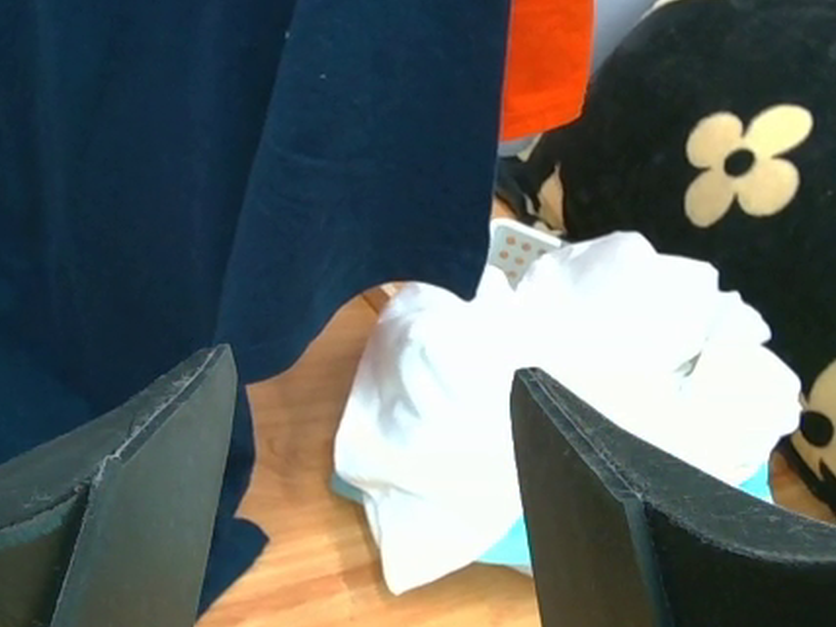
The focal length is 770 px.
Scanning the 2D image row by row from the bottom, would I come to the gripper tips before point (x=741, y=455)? No
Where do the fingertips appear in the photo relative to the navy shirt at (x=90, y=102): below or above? Below
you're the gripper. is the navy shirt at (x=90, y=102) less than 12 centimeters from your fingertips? No
